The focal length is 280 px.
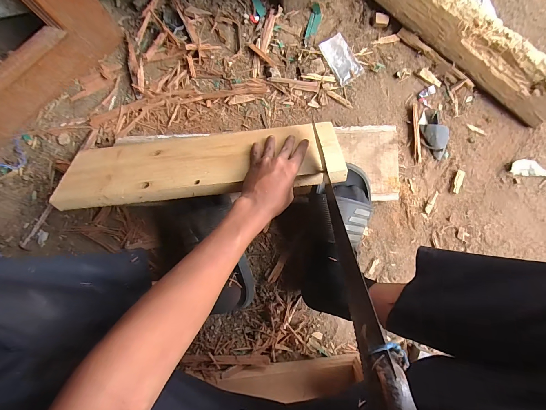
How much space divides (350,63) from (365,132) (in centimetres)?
17.9

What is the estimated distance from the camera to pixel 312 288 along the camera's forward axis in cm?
50.7

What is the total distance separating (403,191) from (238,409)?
47.3 cm

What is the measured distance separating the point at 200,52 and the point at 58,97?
0.33m

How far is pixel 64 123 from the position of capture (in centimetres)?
60.3

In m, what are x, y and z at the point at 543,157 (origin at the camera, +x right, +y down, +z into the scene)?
(0.533, -0.094, 0.554)

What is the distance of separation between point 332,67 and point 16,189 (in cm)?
70.4

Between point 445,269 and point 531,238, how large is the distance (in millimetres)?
338

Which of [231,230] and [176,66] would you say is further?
[176,66]

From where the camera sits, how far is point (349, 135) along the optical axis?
1.702 feet

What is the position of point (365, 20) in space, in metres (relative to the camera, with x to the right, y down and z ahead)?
(0.198, -0.394, 0.602)

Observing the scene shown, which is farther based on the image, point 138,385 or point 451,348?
point 451,348

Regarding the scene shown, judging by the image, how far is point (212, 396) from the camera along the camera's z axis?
1.015 ft

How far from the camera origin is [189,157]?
18.53 inches

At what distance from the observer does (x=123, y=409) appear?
0.667 ft

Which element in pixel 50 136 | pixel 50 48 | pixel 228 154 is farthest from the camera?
pixel 50 136

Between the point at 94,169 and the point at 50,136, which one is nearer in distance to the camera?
the point at 94,169

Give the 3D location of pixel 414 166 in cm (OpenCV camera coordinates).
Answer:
(28.9, -8.0, 57.5)

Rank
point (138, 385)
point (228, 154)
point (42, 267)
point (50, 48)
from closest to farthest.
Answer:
point (138, 385) → point (42, 267) → point (228, 154) → point (50, 48)

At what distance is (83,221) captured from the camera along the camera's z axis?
0.59 meters

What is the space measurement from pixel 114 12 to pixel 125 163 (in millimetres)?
402

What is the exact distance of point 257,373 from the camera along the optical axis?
21.05 inches

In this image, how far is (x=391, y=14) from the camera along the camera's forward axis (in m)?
0.58
